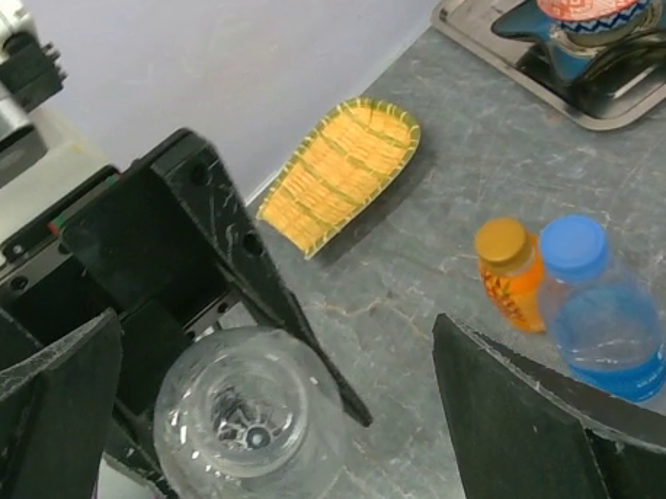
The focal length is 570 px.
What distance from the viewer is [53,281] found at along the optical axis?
7.76 inches

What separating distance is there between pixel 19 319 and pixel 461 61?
65.6 centimetres

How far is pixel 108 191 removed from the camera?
19.1 centimetres

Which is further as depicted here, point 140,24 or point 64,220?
point 140,24

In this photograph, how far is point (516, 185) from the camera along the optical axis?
23.67 inches

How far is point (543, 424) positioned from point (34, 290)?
17.1cm

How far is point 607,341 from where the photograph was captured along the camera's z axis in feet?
1.150

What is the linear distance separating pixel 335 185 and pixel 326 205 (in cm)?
3.4

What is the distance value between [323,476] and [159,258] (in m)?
0.101

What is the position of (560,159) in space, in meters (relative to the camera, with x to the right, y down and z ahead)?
(0.227, -0.091, 0.590)

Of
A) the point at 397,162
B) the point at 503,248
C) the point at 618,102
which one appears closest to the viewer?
the point at 503,248

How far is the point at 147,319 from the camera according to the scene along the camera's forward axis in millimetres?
223

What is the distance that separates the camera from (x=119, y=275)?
20.7cm

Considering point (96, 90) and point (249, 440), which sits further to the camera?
point (96, 90)

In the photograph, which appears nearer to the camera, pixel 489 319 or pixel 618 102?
pixel 489 319

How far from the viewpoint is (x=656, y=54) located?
0.590 meters

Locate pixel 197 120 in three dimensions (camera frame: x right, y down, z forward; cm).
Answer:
(-18.8, -17.8, 76.9)

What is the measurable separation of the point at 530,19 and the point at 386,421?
0.464 metres

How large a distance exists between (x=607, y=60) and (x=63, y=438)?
62.9 cm

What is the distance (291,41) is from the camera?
77.9 centimetres

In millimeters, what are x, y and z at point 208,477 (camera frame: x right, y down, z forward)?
(-36, 65, 159)

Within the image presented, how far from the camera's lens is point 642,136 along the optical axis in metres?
0.560

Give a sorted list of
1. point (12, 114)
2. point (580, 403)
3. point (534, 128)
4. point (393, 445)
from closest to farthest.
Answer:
point (580, 403), point (12, 114), point (393, 445), point (534, 128)
